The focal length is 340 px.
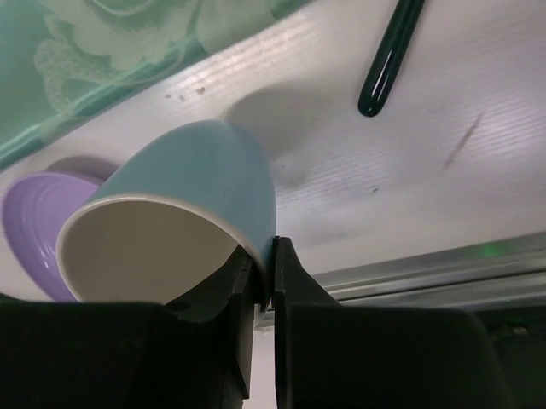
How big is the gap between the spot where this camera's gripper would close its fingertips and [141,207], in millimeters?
65

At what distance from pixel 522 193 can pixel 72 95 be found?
308 mm

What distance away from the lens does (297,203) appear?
24.6cm

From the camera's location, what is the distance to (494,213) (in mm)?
212

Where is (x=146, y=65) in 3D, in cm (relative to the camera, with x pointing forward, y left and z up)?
(21.1, 8.5, 8.7)

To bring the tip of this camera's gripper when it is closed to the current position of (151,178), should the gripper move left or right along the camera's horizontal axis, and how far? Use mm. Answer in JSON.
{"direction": "left", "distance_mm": 40}

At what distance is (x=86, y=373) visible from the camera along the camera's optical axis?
1.16 inches

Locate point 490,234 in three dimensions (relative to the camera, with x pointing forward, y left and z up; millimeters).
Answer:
(220, -139, -22)

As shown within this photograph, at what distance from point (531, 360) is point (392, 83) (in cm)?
20.0

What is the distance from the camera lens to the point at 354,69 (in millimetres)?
191

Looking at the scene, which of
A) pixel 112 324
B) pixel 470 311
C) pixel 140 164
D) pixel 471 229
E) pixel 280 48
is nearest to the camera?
pixel 112 324

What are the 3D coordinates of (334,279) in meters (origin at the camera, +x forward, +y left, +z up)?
(0.274, -0.044, -0.064)

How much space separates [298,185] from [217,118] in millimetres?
73

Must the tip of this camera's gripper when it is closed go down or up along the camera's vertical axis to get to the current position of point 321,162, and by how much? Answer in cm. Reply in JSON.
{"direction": "up", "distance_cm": 4.6}

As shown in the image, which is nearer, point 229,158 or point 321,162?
point 229,158

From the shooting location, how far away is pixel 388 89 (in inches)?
7.28

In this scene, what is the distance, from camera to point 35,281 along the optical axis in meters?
0.348

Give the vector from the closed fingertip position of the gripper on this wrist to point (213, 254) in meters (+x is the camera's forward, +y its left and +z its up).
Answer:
(0.031, 0.030, -0.009)

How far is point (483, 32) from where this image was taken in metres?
0.167

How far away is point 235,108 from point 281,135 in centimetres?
3.6

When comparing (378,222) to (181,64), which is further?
(378,222)

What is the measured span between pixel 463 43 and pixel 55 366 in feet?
0.677

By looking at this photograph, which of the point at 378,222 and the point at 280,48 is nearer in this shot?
the point at 280,48

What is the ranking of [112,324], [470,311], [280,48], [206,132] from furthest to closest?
[470,311] > [280,48] > [206,132] > [112,324]

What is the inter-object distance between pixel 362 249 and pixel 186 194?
172mm

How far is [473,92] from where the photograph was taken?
0.595 ft

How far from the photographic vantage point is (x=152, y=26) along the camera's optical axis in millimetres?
206
